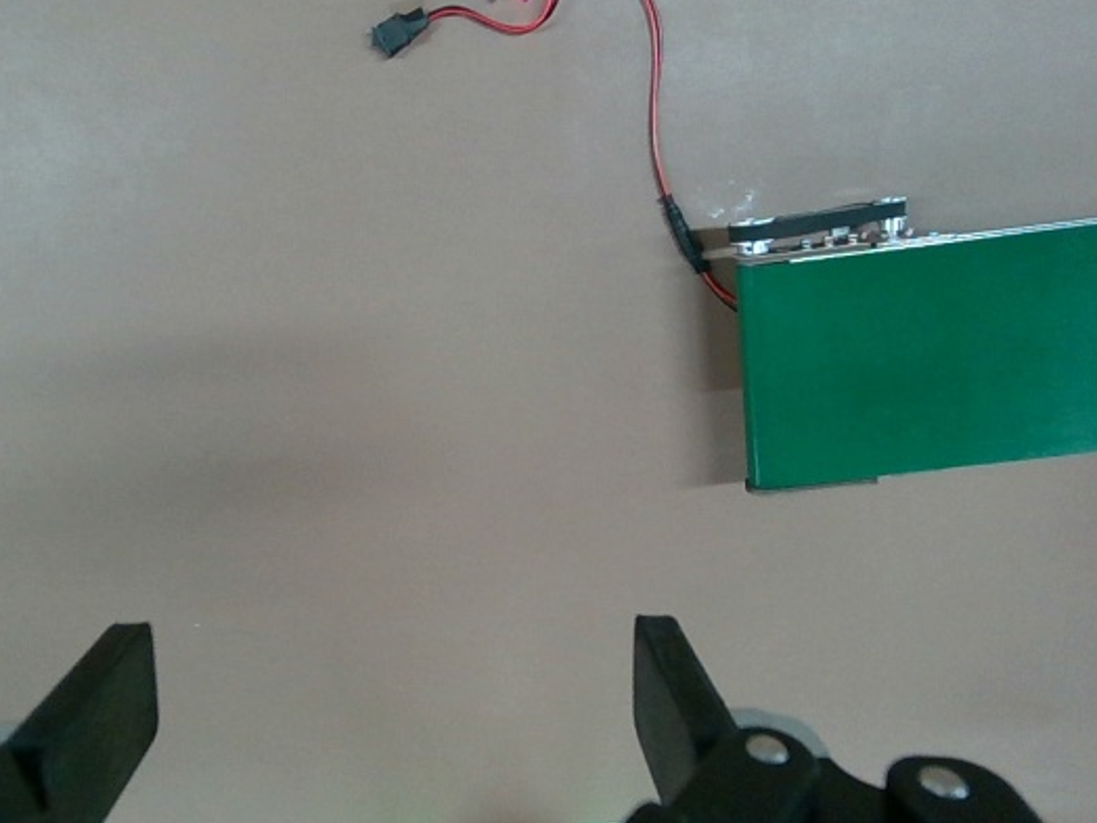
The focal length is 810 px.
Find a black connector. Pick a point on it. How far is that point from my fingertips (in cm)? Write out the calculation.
Where the fingertips would meet: pixel (399, 638), depth ≈ 16.4 cm
Black connector: pixel (394, 34), depth ≈ 53.1 cm
Forward = object depth - fingertip depth = 53.1 - 16.4 = 36.7 cm
Right of the fingertips ≈ -2.6 cm
Down from the fingertips ≈ -25.7 cm
Distance = √(forward² + right² + down²) = √(36.7² + (-2.6)² + (-25.7)²) = 44.9 cm
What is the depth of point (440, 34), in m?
0.541
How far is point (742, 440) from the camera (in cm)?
59.2
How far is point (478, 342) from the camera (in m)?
0.582
